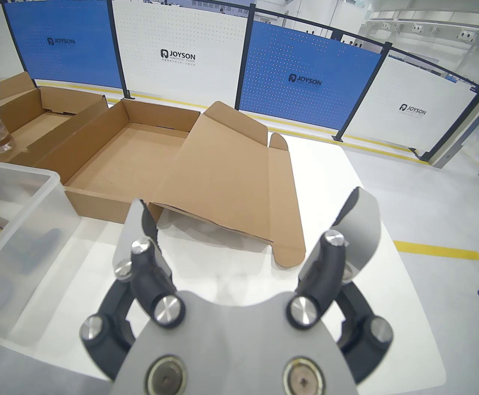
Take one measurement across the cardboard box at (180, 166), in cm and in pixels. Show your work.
Actual span ≈ 48.2 cm
Edge pixels: (68, 138), (295, 195)
Apparent span = √((295 − 68)² + (195 − 138)²) = 234 px
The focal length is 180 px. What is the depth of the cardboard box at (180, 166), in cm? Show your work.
Distance = focal length × actual span / apparent span = 180 × 48.2 / 234 = 37.1 cm
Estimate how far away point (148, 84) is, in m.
2.23
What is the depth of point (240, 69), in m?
2.04
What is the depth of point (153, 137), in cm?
46.9
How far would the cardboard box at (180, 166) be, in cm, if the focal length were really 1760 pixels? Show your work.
Distance = focal length × actual span / apparent span = 1760 × 48.2 / 234 = 362.5 cm
